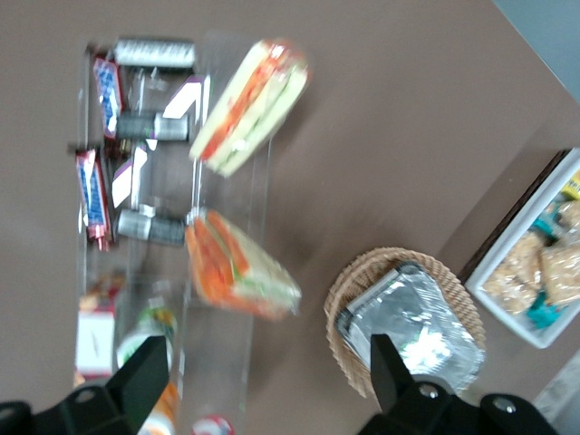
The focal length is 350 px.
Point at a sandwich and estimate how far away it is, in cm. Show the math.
Pixel: (260, 94)
Opposite edges: (224, 91), (278, 126)
Size in pixels = √((278 − 224)² + (126 − 91)²) = 64 px
Actual size ≈ 5.6 cm
Depth = focal length × actual size / size in pixels = 350 × 5.6 / 64 = 30.6 cm
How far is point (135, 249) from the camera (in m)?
0.517
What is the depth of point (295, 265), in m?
0.568
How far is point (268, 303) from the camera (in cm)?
36.6
